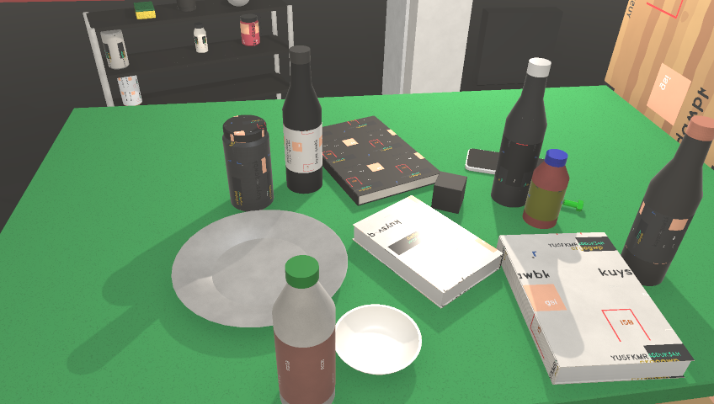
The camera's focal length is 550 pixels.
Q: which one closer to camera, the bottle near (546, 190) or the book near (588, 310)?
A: the book
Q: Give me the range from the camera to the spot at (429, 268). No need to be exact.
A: 72 centimetres
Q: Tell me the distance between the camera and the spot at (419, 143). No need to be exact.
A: 104 centimetres
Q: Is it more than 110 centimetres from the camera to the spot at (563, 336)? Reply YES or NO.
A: NO
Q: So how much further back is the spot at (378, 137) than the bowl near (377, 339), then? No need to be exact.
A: 37 centimetres
